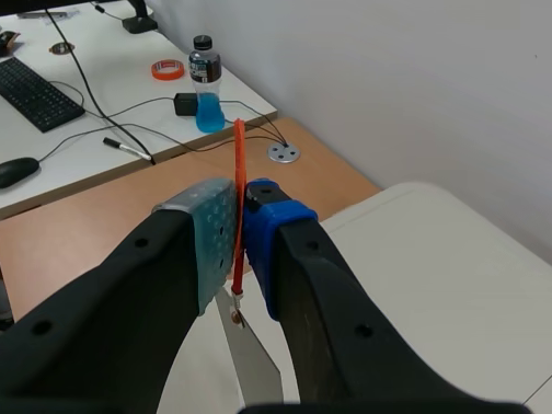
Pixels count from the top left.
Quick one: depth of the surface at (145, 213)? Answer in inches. 33.2 inches
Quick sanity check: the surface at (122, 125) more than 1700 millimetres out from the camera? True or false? false
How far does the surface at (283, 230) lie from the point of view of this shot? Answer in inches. 3.9 inches
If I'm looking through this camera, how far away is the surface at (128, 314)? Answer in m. 0.078 metres
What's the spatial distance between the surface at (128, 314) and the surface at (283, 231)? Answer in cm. 3.7 centimetres
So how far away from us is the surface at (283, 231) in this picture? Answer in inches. 3.8 inches
